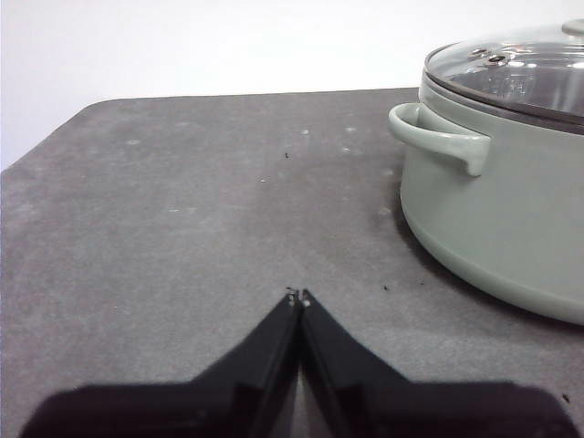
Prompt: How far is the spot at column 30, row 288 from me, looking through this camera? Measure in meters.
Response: I'd say 0.323 meters.

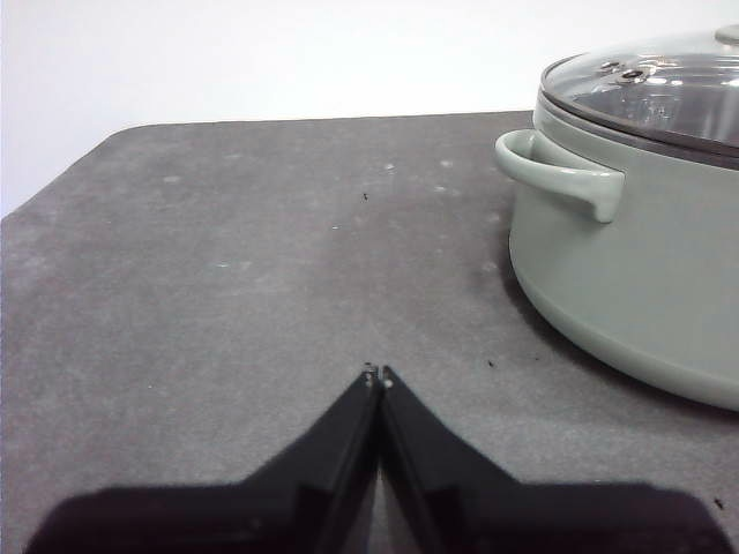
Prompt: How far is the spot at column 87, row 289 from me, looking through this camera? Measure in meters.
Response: I'd say 0.395 meters.

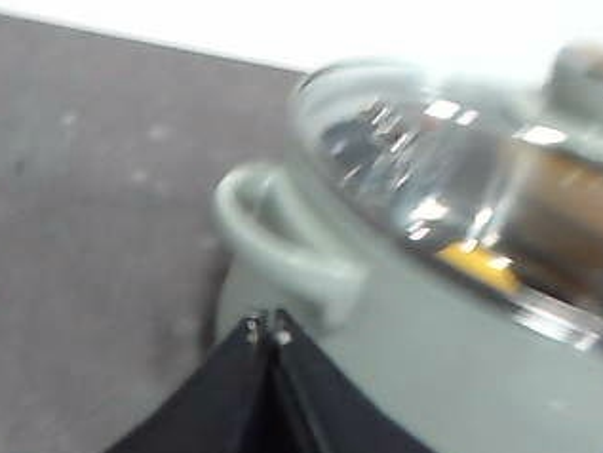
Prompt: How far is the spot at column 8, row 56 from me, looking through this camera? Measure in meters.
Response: I'd say 0.685 meters.

